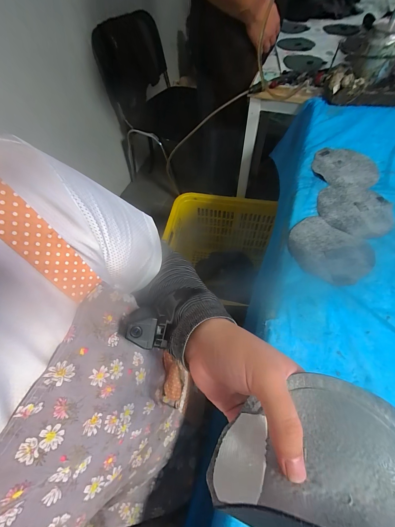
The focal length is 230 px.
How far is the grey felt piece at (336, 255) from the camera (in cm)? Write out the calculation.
Edges: (290, 230), (369, 272)
Real size ≈ 17.0 cm
Apparent size = sqrt((369 - 290)^2 + (272 - 230)^2) = 89 px
Distance = focal length * real size / apparent size = 230 * 17.0 / 89 = 43.9 cm
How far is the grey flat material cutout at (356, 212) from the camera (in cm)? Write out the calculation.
Edges: (316, 203), (394, 220)
Real size ≈ 17.0 cm
Apparent size = sqrt((394 - 316)^2 + (220 - 203)^2) = 80 px
Distance = focal length * real size / apparent size = 230 * 17.0 / 80 = 48.9 cm
